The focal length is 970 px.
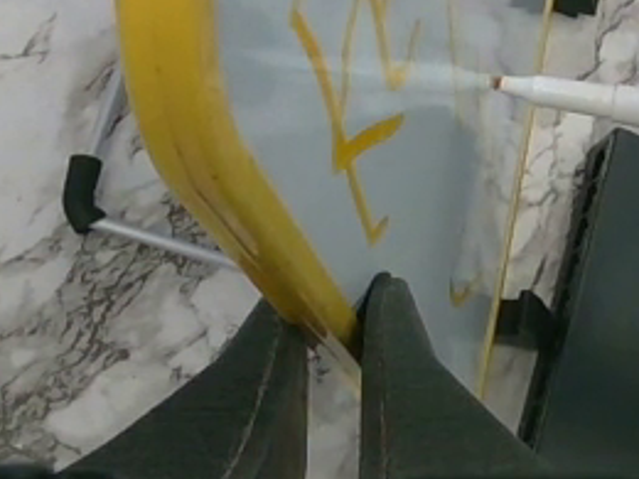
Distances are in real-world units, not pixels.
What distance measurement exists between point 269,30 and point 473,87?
0.410ft

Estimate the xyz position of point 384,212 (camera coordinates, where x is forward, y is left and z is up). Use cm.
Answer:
(14.6, -1.0, 0.4)

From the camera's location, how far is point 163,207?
1.106ft

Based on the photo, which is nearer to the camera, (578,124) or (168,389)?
(168,389)

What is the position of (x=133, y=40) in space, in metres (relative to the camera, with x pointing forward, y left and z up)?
(0.072, 0.014, 0.015)

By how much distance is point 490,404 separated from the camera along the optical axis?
1.092ft

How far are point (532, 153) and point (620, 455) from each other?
11.8cm

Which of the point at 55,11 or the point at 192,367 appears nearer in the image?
the point at 192,367

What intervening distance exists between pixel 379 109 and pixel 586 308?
216mm

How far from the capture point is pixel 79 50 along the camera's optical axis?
13.61 inches

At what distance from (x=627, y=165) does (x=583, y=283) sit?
0.164 ft

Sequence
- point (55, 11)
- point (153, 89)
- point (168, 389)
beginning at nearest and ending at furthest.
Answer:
point (153, 89) → point (168, 389) → point (55, 11)

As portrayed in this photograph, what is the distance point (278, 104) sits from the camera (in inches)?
3.82

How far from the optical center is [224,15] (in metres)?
0.082

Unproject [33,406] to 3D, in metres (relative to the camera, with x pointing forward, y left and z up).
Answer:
(0.314, 0.090, -0.052)

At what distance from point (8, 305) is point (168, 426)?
0.245 m

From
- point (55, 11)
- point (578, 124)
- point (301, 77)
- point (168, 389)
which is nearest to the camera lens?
point (301, 77)

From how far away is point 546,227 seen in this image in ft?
1.186

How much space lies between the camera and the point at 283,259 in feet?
0.339

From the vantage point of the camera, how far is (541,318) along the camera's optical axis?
1.084 ft

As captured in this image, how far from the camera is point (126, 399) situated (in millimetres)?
319

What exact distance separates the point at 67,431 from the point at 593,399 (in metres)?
0.171
